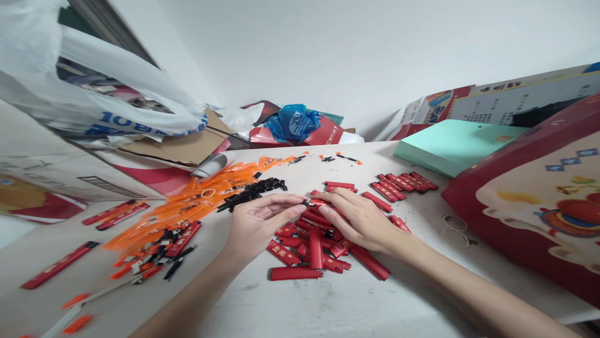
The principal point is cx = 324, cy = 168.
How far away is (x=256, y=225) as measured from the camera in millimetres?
191

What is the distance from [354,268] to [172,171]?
466 millimetres

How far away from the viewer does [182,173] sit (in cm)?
37.4

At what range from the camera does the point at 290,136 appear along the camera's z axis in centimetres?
74.3

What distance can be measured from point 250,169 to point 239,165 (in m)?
0.040

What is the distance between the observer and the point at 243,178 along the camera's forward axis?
0.412 meters

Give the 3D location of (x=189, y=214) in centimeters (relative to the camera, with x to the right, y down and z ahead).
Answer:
(-28.6, 13.1, 31.5)

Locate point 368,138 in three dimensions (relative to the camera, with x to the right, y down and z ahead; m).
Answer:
(0.406, -0.346, 1.331)

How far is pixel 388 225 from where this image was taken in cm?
21.2

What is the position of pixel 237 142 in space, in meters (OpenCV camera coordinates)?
(-0.457, -0.177, 0.789)

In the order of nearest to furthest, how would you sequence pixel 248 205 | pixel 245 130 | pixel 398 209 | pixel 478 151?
pixel 248 205, pixel 398 209, pixel 478 151, pixel 245 130

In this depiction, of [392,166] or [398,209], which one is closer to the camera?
[398,209]

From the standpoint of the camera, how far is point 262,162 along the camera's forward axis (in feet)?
1.566

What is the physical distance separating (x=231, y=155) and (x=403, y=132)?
952 millimetres

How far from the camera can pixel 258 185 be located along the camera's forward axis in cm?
39.0

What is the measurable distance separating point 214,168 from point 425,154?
57.7 centimetres

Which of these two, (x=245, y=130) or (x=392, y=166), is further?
(x=245, y=130)

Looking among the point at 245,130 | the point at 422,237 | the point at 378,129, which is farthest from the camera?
the point at 378,129

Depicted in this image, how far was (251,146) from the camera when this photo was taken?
77.6 cm

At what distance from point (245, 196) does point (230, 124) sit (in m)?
0.552

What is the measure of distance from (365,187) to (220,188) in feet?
1.219

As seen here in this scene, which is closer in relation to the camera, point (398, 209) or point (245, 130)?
point (398, 209)

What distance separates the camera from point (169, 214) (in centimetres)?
31.9
